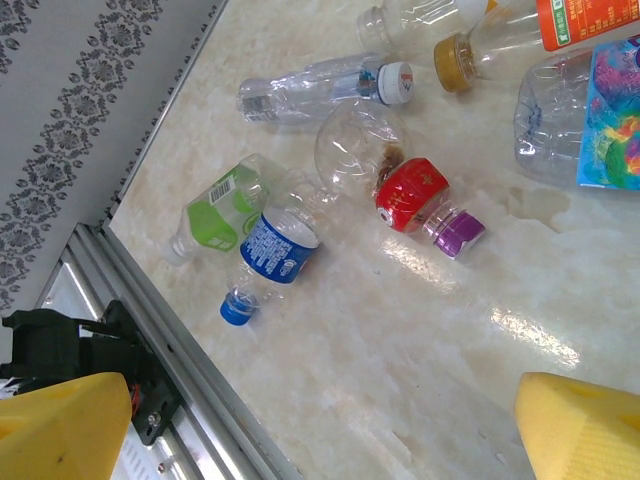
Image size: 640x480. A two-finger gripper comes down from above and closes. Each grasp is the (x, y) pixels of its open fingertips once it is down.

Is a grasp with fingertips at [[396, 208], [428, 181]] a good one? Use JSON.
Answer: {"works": false, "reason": "too_narrow"}

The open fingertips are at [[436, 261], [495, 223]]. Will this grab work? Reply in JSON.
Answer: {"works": true}

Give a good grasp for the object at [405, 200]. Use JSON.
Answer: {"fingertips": [[394, 248], [466, 179]]}

